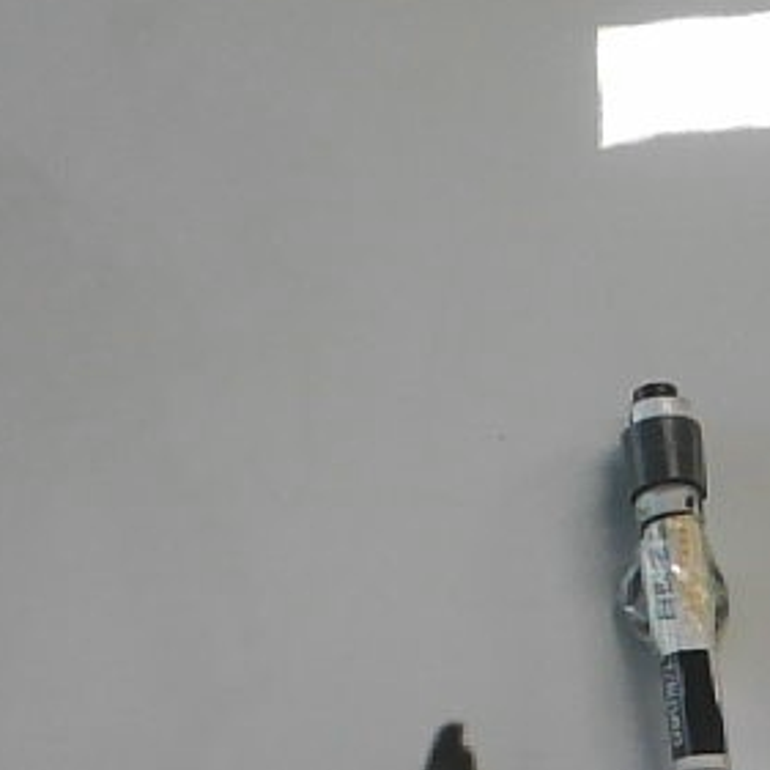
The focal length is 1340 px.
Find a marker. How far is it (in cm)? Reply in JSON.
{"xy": [667, 453], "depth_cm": 37.8}
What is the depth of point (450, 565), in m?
0.40
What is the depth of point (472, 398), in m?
0.41
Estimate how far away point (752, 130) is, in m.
0.43
